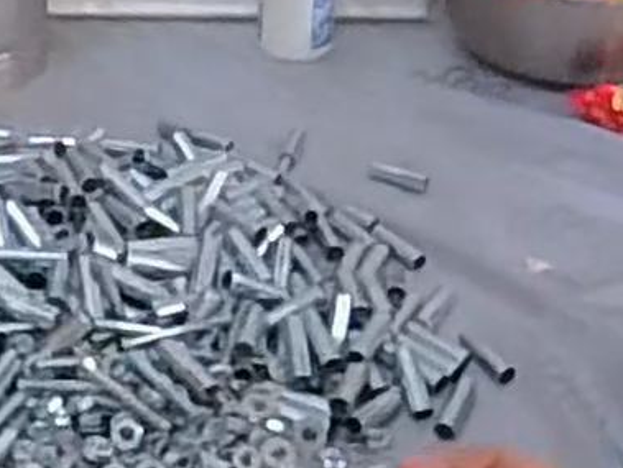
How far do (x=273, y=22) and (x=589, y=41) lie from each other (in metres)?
0.240

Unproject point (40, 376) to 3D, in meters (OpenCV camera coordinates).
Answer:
(-0.126, 0.066, 0.573)

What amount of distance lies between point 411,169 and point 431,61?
178 millimetres

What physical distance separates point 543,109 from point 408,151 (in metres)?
0.128

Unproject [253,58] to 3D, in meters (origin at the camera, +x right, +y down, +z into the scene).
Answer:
(-0.044, -0.136, 0.952)

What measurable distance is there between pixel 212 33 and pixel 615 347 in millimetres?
466

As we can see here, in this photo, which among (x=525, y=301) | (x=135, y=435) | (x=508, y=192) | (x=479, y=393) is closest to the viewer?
(x=135, y=435)

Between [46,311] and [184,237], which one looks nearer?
[46,311]

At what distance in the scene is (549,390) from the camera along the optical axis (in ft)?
2.039

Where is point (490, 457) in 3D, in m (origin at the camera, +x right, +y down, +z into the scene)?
(0.065, 0.082, 0.443)

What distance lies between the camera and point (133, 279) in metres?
0.641

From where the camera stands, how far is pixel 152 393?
57.6cm

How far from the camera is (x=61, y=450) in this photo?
54.6 centimetres

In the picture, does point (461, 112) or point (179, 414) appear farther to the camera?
point (461, 112)

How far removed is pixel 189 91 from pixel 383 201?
0.668 feet

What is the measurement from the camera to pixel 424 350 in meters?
0.631

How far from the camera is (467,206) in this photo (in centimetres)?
77.7

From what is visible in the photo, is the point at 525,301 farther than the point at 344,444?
Yes

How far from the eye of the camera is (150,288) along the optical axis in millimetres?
639

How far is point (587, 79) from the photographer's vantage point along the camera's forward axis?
0.925 metres

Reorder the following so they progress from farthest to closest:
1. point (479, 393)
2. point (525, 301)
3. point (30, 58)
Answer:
point (30, 58), point (525, 301), point (479, 393)

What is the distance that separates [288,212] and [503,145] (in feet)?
0.662

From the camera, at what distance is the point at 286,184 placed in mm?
770
